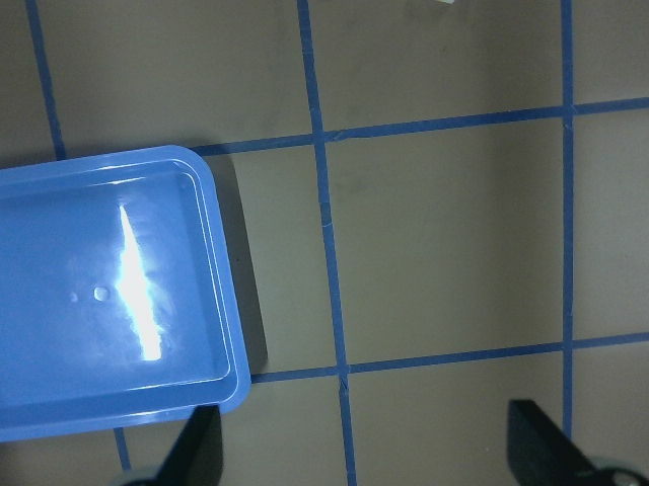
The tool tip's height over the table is 31.3 centimeters.
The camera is 45.7 centimeters above the table.
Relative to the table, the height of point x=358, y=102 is 0.0 centimeters.
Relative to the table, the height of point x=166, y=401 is 2.0 centimeters.
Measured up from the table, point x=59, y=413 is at 1.6 centimeters.
